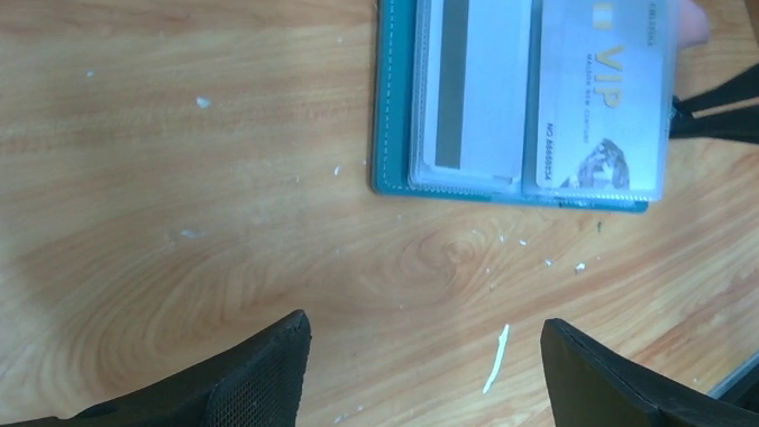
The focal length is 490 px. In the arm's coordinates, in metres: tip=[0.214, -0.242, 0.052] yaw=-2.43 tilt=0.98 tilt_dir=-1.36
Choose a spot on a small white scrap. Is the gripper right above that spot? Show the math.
Small white scrap: at (505, 335)
Where the gripper would land: (360, 310)
Error right in the picture ≈ 0.078 m
Error up in the picture ≈ -0.017 m
Picture right, in the arm's axes = (cos(yaw), sin(yaw)) = (cos(-2.43), sin(-2.43)) = (-0.757, -0.653)
Picture up, in the arm's axes = (-sin(yaw), cos(yaw)) = (0.653, -0.757)
Move = error right · picture right + error up · picture up = 0.078 · (-0.757, -0.653) + (-0.017) · (0.653, -0.757) = (-0.070, -0.038) m
Target = tip + move = (0.214, -0.242) + (-0.070, -0.038) = (0.144, -0.280) m
Distance to move = √((-0.070)² + (-0.038)²) = 0.080 m
Lined up (within 0.02 m)? 0.080 ≥ 0.02, so no
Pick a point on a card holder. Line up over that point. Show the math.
Card holder: at (472, 82)
Where the gripper would land: (360, 310)
Error right in the picture ≈ 0.041 m
Error up in the picture ≈ 0.091 m
Picture right, in the arm's axes = (cos(yaw), sin(yaw)) = (cos(-2.43), sin(-2.43)) = (-0.757, -0.653)
Picture up, in the arm's axes = (-sin(yaw), cos(yaw)) = (0.653, -0.757)
Move = error right · picture right + error up · picture up = 0.041 · (-0.757, -0.653) + 0.091 · (0.653, -0.757) = (0.028, -0.096) m
Target = tip + move = (0.214, -0.242) + (0.028, -0.096) = (0.242, -0.338) m
Distance to move = √(0.028² + (-0.096)²) = 0.100 m
Lined up before moving (within 0.02 m)? 0.100 ≥ 0.02, so no
